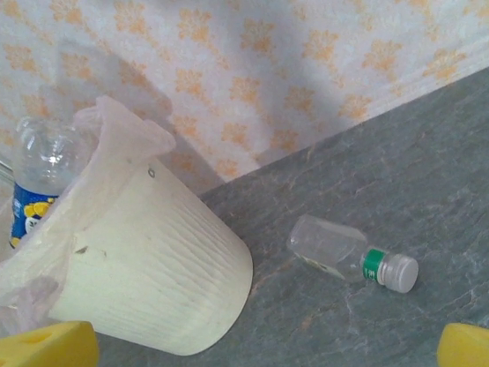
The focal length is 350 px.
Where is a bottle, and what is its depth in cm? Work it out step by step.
Pixel: (335, 247)
Edge pixels: (293, 229), (414, 282)
Span in pixels = √((414 - 293)² + (282 - 229)²) = 132 px
Real span ≈ 16.2 cm
Depth = focal length · real span / span in pixels = 350 · 16.2 / 132 = 43.0 cm
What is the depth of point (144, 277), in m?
0.404
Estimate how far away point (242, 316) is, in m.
0.514
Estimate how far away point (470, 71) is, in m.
0.518
